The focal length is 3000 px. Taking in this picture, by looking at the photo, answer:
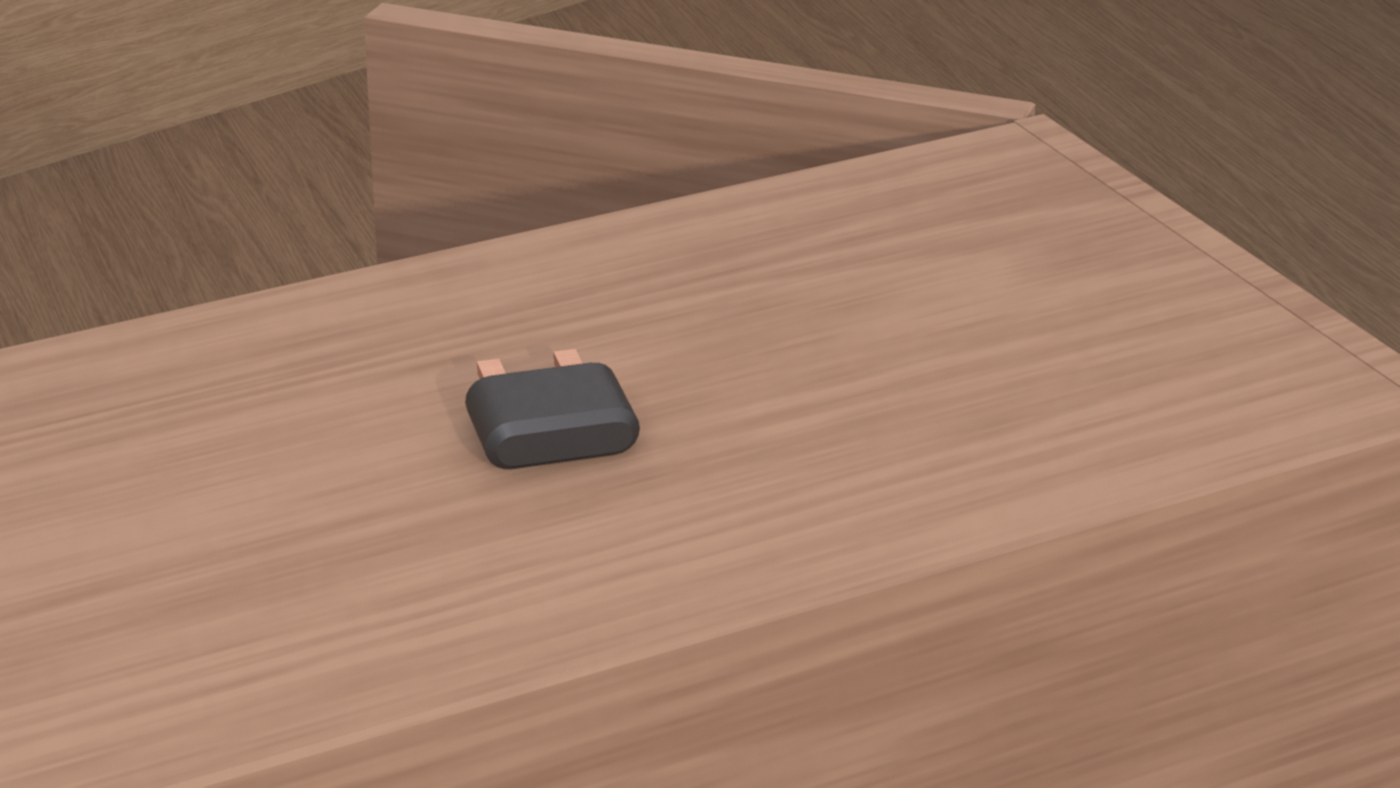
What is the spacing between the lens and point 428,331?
0.874m

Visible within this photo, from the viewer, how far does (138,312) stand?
3631 mm

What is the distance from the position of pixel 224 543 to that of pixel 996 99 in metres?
0.359

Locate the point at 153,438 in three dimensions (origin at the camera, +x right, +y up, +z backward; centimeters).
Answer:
(-14.9, -1.2, -82.0)

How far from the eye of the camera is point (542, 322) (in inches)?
34.60

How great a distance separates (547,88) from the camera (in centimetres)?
106.7

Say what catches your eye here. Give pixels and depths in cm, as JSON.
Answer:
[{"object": "plug", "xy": [550, 413], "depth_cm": 80.3}]

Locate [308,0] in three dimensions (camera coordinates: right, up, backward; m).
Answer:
(-0.543, 0.546, -4.162)

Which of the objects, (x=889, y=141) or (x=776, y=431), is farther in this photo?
(x=889, y=141)

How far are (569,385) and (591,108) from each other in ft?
0.876

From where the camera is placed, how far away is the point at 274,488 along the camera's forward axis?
31.40 inches

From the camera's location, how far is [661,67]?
1046 mm

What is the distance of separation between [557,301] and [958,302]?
11.9 centimetres

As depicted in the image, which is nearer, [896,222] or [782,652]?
[782,652]

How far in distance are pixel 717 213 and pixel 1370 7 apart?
372.3cm

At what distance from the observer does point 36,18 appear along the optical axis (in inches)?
153.22

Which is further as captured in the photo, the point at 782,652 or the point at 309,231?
the point at 309,231

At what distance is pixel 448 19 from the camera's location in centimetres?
107.7
